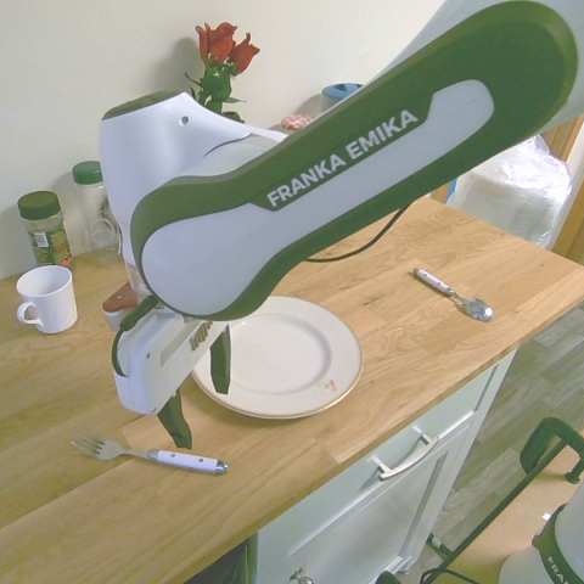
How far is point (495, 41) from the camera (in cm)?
20.3
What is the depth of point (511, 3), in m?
0.204
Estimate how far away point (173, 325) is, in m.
0.434
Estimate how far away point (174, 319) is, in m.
0.436
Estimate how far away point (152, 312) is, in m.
0.428
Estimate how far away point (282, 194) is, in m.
0.252
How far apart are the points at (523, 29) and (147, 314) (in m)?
0.324
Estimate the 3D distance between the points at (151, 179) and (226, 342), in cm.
24.7
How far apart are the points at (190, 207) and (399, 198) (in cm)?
11.2
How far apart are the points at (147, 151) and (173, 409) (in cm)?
25.3
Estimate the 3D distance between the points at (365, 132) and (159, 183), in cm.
18.3
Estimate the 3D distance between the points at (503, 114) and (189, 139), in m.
0.215
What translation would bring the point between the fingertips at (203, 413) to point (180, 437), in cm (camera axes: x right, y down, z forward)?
-2.3, 1.6, -4.2
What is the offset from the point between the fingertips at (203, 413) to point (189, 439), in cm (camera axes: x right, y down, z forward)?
-1.3, 1.7, -4.6
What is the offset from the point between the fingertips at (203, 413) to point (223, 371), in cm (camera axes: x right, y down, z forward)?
2.3, -4.7, 0.8
